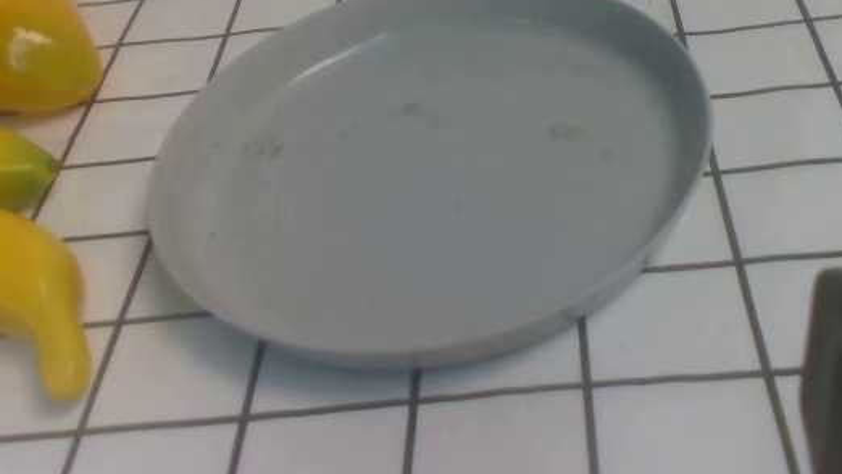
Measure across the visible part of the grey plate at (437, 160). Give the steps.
Real span ≈ 19.7 cm
Opposite edges: (147, 214), (712, 133)
Apparent span = √((712 − 147)² + (214 − 133)²) = 571 px
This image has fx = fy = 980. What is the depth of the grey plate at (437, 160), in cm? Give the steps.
Distance from the camera = focal length × real span / apparent span = 980 × 19.7 / 571 = 33.8 cm
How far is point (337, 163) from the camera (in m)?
0.373
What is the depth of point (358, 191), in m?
0.360
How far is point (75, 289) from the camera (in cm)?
32.7
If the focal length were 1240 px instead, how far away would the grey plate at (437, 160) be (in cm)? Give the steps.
Distance from the camera = focal length × real span / apparent span = 1240 × 19.7 / 571 = 42.8 cm
